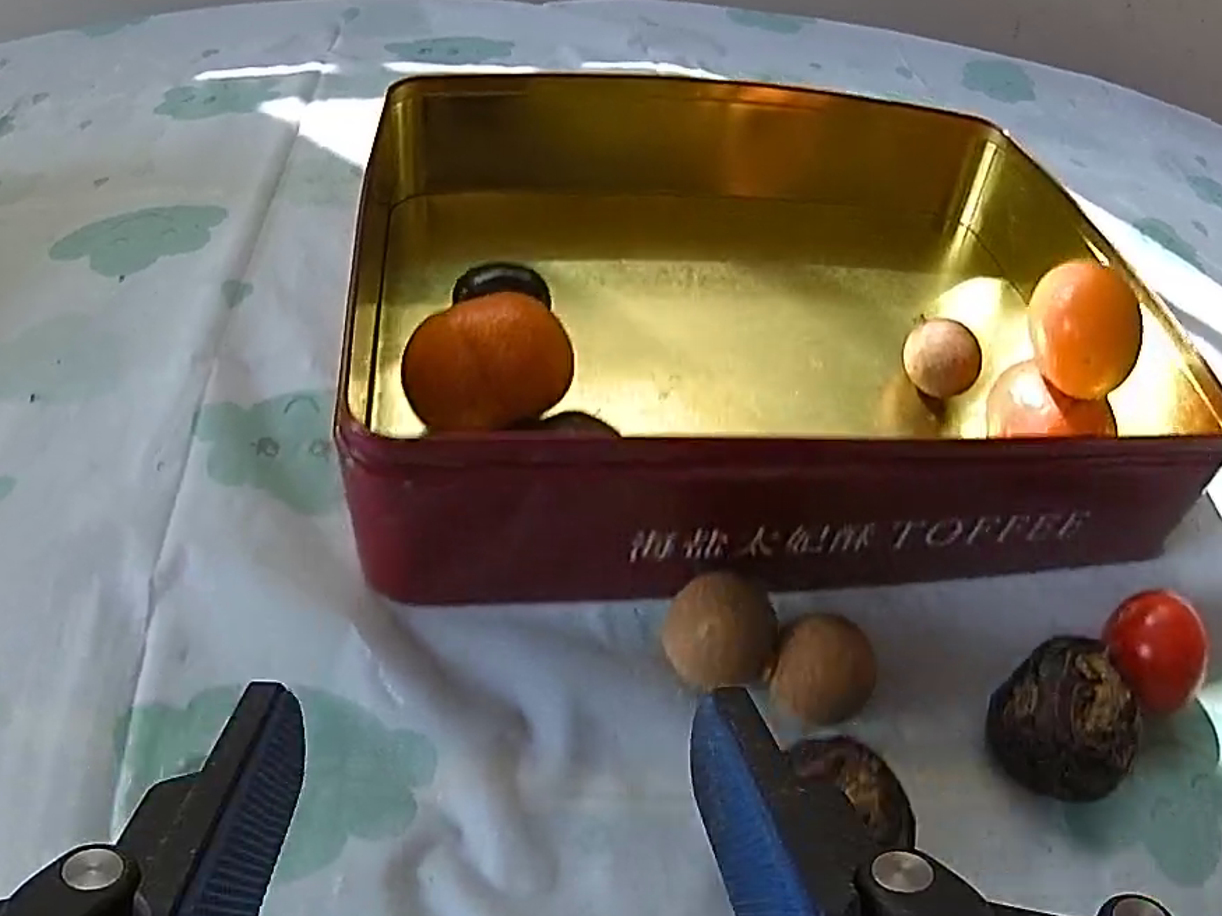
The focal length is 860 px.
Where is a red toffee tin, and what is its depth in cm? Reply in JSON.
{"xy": [768, 524], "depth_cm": 17.4}
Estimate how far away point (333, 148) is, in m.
0.334
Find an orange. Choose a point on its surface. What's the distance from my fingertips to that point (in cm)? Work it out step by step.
Where the fingertips would meet: at (492, 701), depth ~ 13.1 cm
Orange: at (486, 362), depth ~ 19.7 cm
Ahead = object depth - fingertip depth = 19.7 - 13.1 = 6.6 cm
Right of the fingertips ~ -0.1 cm
Down from the fingertips ~ -6.1 cm
Distance = sqrt(ahead**2 + right**2 + down**2) = sqrt(6.6**2 + (-0.1)**2 + (-6.1)**2) = 9.0 cm
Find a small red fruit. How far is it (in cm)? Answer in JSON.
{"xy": [1154, 648], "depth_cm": 15.4}
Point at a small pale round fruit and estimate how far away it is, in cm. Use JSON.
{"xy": [940, 356], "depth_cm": 22.6}
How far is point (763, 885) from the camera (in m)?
0.083
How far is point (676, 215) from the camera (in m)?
0.299
